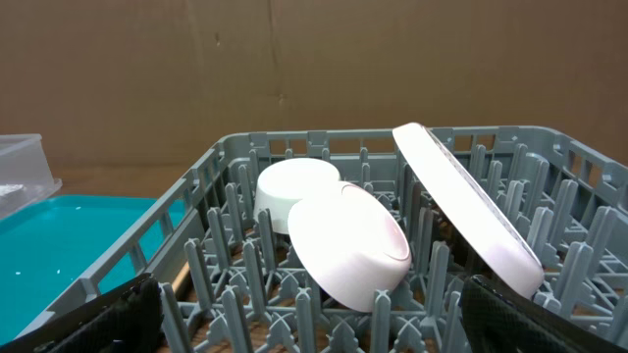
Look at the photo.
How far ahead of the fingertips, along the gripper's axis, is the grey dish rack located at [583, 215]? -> Approx. 25.6 cm.
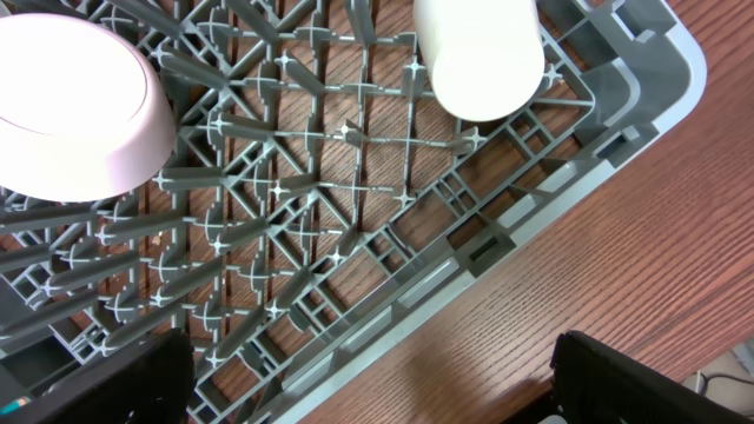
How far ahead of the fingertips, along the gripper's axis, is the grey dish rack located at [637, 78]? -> Approx. 17.3 cm.
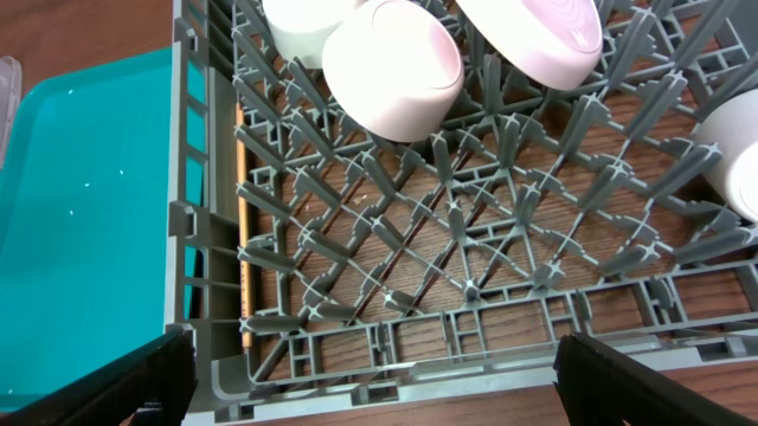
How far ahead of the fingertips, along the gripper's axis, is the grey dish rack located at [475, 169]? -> Approx. 25.5 cm.
